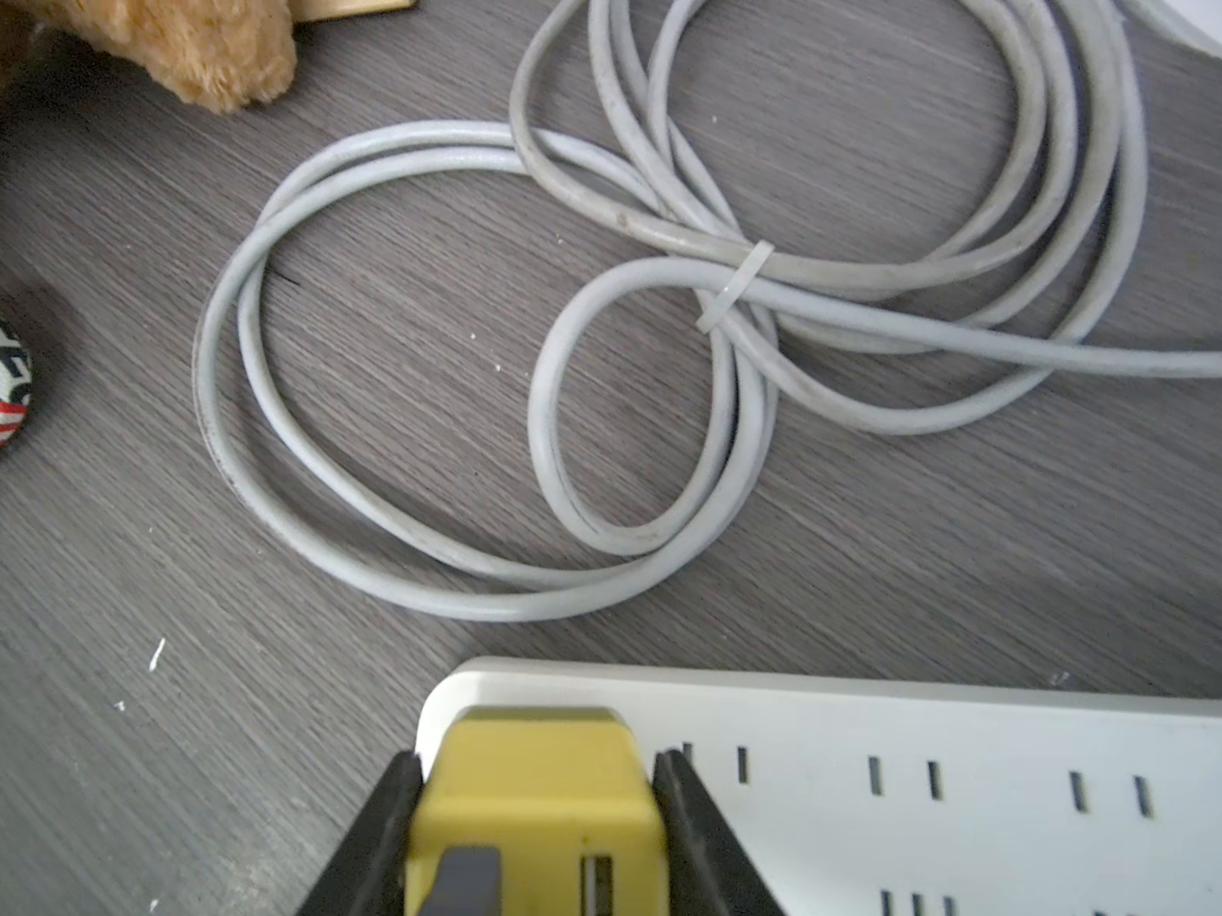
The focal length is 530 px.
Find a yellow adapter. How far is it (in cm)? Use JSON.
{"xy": [536, 787], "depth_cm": 7.7}
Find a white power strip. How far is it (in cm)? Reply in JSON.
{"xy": [929, 810], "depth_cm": 11.8}
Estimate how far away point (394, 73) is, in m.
0.206
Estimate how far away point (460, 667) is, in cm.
14.5
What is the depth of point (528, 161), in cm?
16.4
